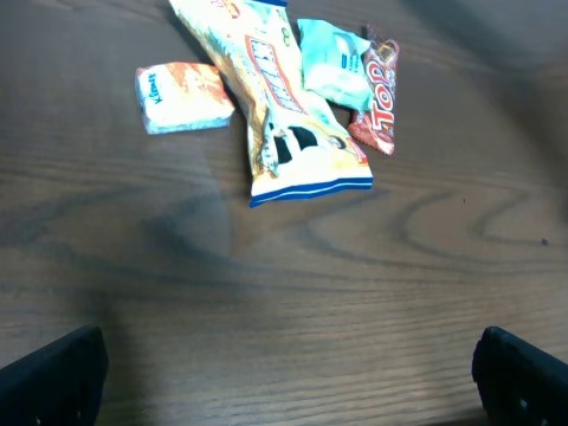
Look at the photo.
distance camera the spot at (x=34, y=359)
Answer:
0.075m
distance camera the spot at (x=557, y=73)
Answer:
0.573m
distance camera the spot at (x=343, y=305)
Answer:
0.306m
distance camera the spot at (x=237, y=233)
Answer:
0.300m
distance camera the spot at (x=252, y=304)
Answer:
0.282m
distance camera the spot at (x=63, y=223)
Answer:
0.262m
